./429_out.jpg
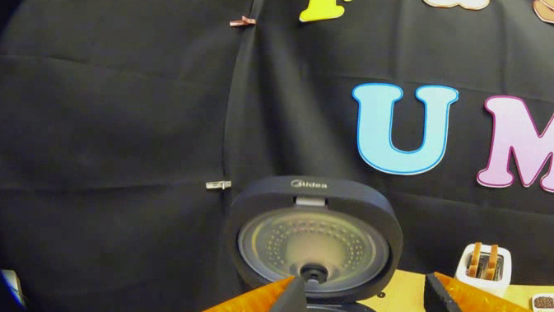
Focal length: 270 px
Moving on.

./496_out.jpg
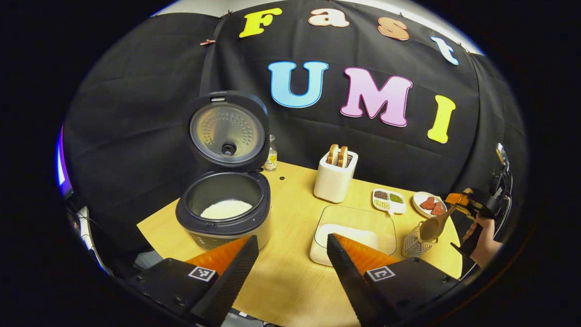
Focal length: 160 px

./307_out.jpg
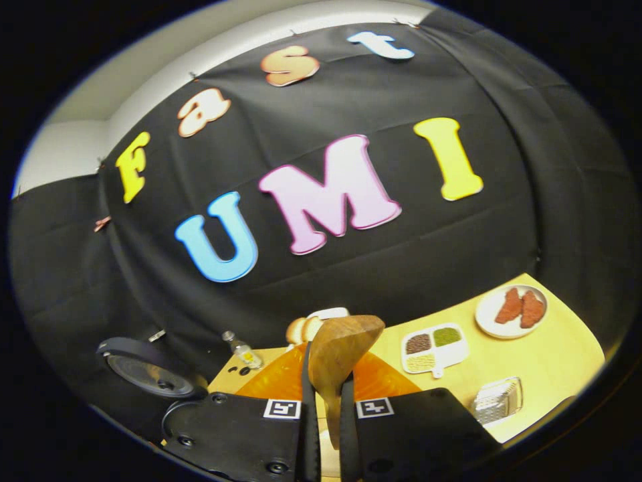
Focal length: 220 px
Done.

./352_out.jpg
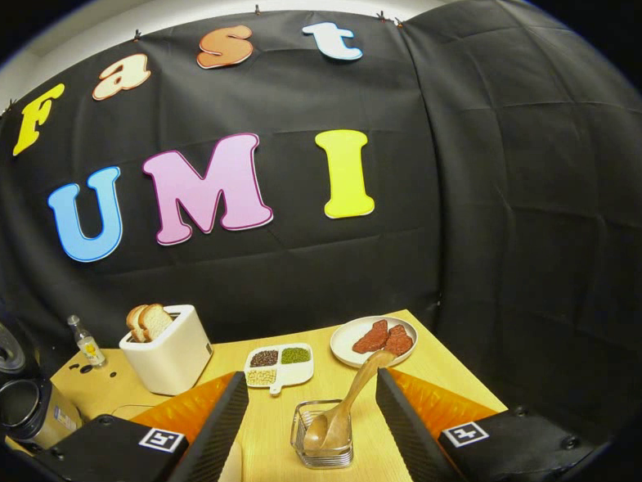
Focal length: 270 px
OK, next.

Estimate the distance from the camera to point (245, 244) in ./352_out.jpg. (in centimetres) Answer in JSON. {"value_cm": 72.9}
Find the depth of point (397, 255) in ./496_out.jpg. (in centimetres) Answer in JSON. {"value_cm": 31.3}
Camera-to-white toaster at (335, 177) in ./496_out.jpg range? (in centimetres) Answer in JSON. {"value_cm": 53.2}
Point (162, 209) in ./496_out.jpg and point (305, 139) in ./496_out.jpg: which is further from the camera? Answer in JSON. {"value": "point (305, 139) in ./496_out.jpg"}
